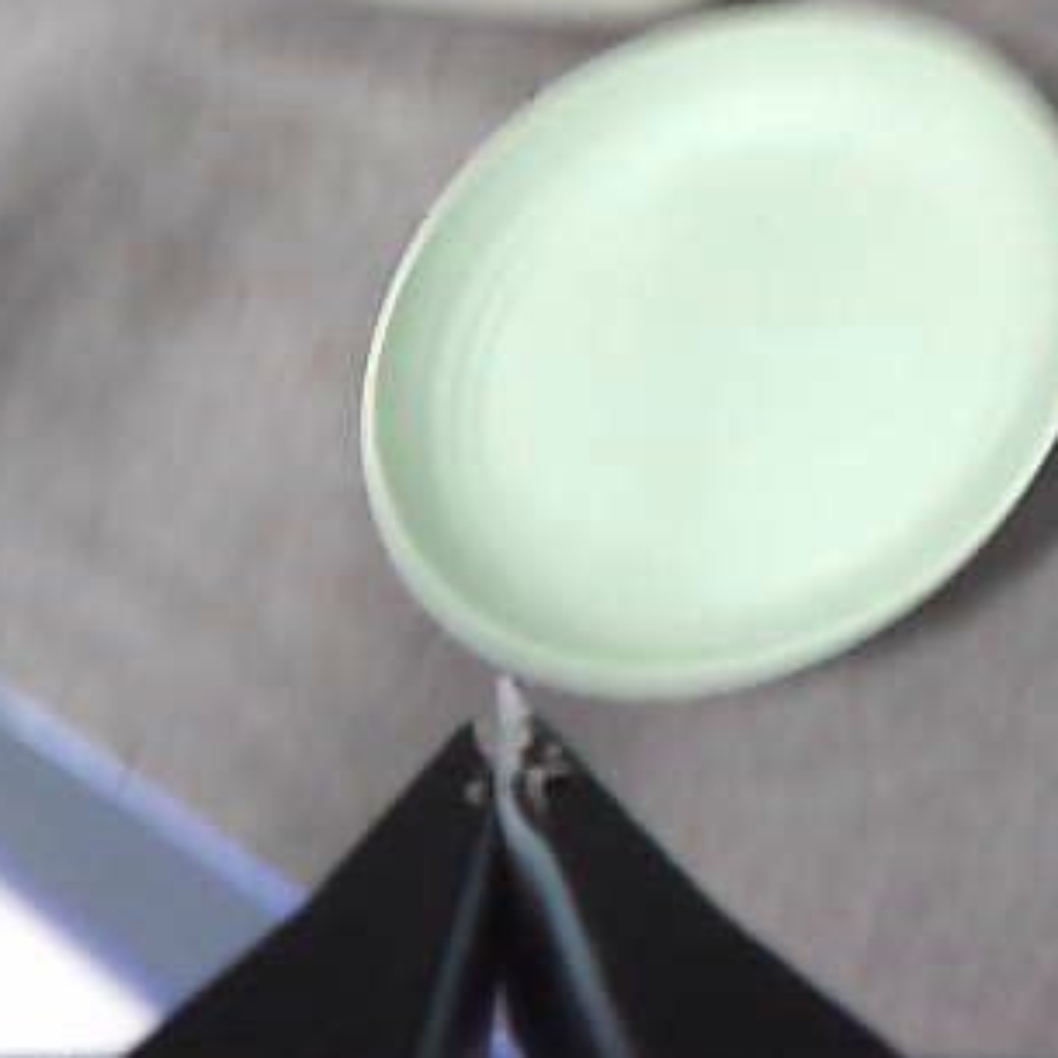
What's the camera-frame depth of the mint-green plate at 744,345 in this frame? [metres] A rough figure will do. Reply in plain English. The depth of the mint-green plate at 744,345 is 0.42 metres.
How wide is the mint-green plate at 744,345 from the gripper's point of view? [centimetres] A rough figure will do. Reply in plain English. The mint-green plate at 744,345 is approximately 20 centimetres in width.
